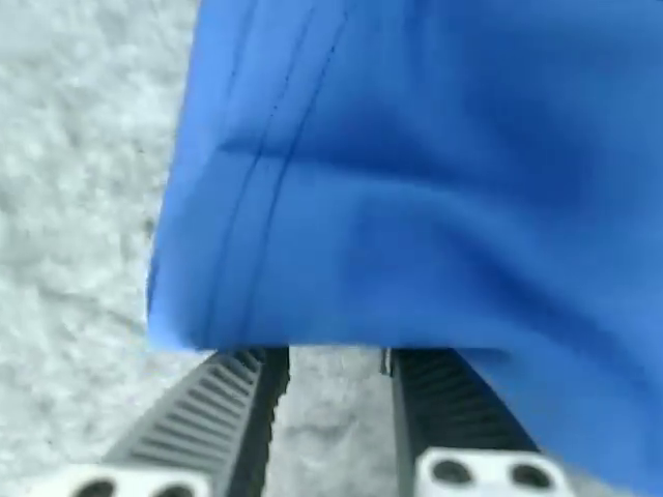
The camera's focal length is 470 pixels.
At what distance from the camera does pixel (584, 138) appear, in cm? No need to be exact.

12 centimeters

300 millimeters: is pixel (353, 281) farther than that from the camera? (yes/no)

no

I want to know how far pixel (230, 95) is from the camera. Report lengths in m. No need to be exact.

0.11 meters

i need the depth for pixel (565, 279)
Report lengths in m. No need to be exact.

0.13 meters

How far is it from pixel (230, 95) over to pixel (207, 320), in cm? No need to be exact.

6 centimeters

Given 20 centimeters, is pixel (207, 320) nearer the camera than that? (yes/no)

yes

